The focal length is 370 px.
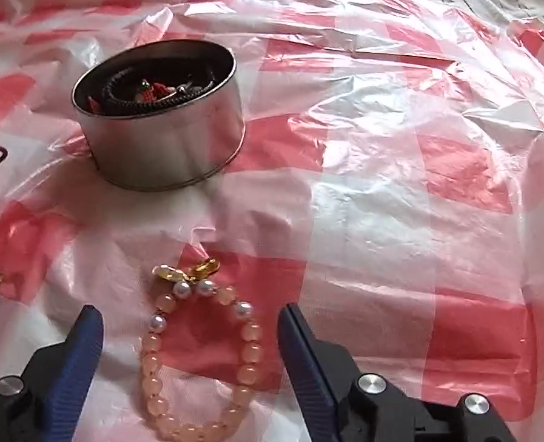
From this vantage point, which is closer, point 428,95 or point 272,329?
point 272,329

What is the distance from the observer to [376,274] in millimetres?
153

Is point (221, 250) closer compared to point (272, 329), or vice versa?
point (272, 329)

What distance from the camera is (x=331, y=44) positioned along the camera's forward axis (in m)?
0.295

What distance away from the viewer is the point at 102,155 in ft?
0.622

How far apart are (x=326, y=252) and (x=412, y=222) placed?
4.9cm

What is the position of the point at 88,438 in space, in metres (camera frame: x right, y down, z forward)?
(-0.065, 0.084, 0.111)

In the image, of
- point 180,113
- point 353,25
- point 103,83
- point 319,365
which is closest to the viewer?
point 319,365

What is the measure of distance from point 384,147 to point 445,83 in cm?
11.1

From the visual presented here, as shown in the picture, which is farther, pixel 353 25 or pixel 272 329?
pixel 353 25

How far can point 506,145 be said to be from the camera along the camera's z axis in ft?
0.690

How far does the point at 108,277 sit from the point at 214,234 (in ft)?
0.173

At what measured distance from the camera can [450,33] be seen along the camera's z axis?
35.6 cm

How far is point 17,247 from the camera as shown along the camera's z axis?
15.8 centimetres

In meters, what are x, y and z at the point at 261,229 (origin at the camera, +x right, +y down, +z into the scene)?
(-0.005, 0.004, 0.168)

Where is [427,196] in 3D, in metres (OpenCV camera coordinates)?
(0.082, -0.013, 0.183)

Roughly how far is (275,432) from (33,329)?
10.9 cm

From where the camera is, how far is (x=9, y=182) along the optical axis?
180 mm

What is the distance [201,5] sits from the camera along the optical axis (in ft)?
1.104

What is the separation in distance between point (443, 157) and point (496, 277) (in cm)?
8.0

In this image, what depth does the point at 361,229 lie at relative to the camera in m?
0.167

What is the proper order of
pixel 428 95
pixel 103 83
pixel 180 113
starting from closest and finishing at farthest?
1. pixel 180 113
2. pixel 103 83
3. pixel 428 95

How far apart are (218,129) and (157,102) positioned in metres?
0.035
